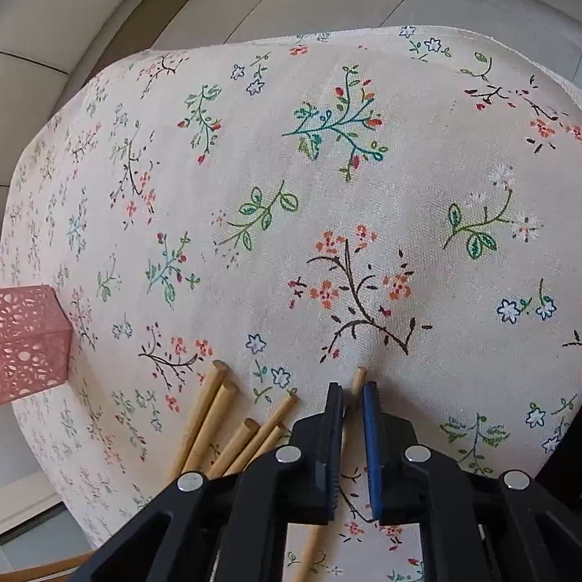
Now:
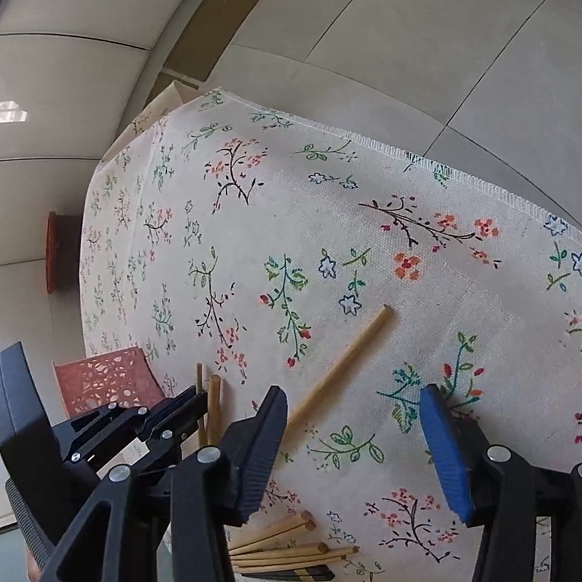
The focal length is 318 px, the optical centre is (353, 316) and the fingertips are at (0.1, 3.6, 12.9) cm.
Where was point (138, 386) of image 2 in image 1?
[50, 325]
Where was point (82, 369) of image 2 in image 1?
out of view
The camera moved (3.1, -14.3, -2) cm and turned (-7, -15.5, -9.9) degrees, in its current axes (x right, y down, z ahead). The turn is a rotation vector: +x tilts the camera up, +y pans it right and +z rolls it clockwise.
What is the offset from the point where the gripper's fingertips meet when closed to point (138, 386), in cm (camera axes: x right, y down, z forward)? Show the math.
In image 1: (50, 325)
Lens distortion: too large to triangulate
Depth by eye ≈ 22.6 cm
Right of the camera ≈ -18.7 cm
Down from the camera ≈ 6.1 cm
Offset = (right, down, depth) − fingertips = (-18.7, 6.1, 22.6) − (0.1, 3.6, 12.9) = (-18.8, 2.5, 9.7) cm
Is that point where the fingertips would close? no
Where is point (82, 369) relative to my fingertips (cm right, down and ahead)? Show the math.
In image 1: out of view, so can't triangulate
Depth by eye ≈ 20.3 cm
Right of the camera ≈ -24.2 cm
Down from the camera ≈ 4.8 cm
Offset = (right, down, depth) − fingertips = (-24.2, 4.8, 20.3) − (0.1, 3.6, 12.9) = (-24.3, 1.2, 7.4) cm
Is that point where the fingertips would close? no
